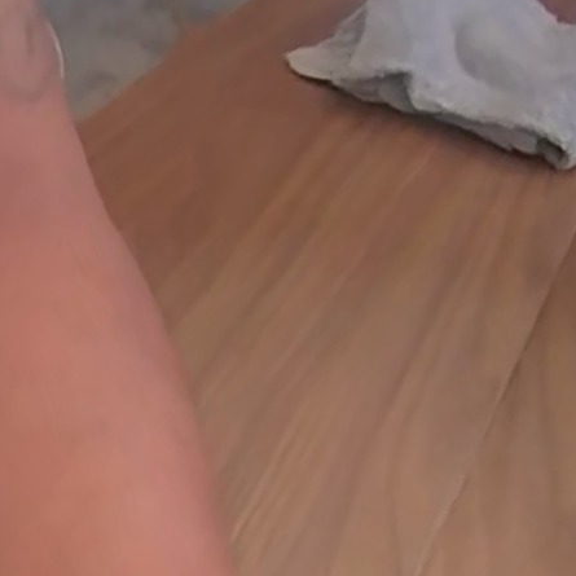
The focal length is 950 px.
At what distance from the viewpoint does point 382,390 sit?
0.337m

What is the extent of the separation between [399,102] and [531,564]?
0.811ft

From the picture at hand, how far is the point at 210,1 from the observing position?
3.309 ft

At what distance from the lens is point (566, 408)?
1.150ft

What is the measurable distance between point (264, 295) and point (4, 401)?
159 mm

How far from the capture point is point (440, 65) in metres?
0.465

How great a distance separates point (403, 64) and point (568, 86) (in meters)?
0.087

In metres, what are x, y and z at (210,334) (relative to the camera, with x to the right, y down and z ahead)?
(-0.028, 0.017, 0.349)

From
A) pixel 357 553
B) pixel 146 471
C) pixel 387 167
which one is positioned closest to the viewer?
pixel 146 471

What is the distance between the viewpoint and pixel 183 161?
0.444 metres

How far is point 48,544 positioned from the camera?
0.202m

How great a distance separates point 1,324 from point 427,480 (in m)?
0.147

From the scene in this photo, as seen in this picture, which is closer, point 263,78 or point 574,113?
point 574,113

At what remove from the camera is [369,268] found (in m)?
0.391

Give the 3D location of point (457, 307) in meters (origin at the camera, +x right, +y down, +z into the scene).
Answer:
(0.066, 0.008, 0.370)

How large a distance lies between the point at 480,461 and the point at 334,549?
0.074 m

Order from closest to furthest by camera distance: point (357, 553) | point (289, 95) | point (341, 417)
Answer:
point (357, 553), point (341, 417), point (289, 95)

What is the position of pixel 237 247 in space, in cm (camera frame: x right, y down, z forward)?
(-2.0, -1.6, 38.7)

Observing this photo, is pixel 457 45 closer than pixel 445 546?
No

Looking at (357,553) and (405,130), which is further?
(405,130)

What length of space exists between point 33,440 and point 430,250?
0.740 ft

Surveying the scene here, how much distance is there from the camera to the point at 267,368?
0.336 meters

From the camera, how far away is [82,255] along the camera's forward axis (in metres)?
0.270
